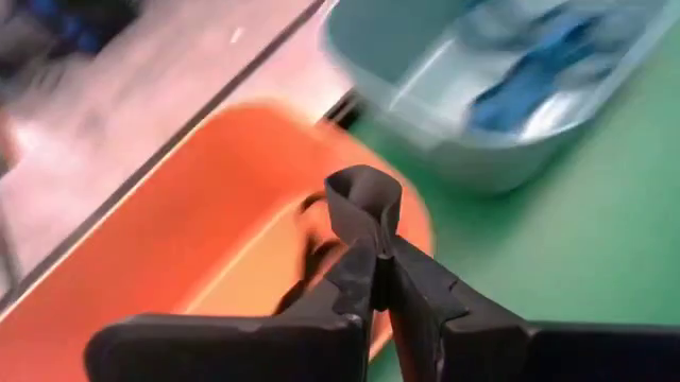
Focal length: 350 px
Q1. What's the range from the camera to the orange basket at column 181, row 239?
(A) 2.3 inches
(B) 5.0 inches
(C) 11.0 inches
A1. (C) 11.0 inches

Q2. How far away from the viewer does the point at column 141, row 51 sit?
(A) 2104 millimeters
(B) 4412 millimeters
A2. (A) 2104 millimeters

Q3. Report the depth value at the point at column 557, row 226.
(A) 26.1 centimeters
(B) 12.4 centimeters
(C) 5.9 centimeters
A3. (A) 26.1 centimeters

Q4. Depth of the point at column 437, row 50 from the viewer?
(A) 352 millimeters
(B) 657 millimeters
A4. (A) 352 millimeters

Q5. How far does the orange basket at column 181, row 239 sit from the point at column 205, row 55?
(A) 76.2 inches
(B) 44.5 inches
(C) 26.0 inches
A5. (A) 76.2 inches

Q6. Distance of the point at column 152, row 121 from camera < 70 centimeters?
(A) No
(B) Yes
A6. (A) No

